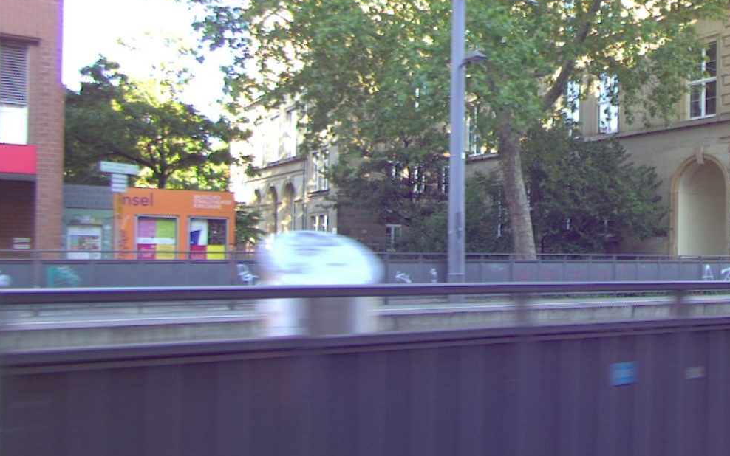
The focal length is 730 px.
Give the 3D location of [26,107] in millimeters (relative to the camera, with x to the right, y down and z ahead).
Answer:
(-8545, -2977, 20226)

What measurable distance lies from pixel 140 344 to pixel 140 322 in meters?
0.32

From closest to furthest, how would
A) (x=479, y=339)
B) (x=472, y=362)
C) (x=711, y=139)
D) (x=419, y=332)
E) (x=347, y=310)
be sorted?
(x=347, y=310) → (x=472, y=362) → (x=479, y=339) → (x=419, y=332) → (x=711, y=139)

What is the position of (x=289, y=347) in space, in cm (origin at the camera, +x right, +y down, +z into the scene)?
(-95, 150, 971)

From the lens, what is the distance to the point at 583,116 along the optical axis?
33.7 metres

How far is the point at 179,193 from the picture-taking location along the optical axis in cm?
2469

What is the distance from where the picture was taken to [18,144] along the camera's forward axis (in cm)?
2015

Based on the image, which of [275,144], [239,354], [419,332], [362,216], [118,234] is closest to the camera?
[239,354]

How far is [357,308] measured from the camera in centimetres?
217

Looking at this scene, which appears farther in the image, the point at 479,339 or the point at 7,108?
the point at 7,108

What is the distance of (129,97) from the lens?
92.5ft

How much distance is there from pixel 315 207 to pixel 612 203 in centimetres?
1951

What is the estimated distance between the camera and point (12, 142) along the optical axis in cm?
2012

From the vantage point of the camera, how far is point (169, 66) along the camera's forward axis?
31771 mm

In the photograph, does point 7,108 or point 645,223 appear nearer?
point 7,108

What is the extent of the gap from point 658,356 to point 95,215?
63.0 feet

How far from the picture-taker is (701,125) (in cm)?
2738

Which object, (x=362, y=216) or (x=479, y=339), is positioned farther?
(x=362, y=216)

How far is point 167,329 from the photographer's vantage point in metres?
10.2

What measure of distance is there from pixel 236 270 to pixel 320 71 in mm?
6839

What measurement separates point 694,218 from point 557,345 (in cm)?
2296

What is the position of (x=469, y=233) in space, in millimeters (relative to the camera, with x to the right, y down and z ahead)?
(4109, 193, 28032)

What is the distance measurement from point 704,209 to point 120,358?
27.1 meters
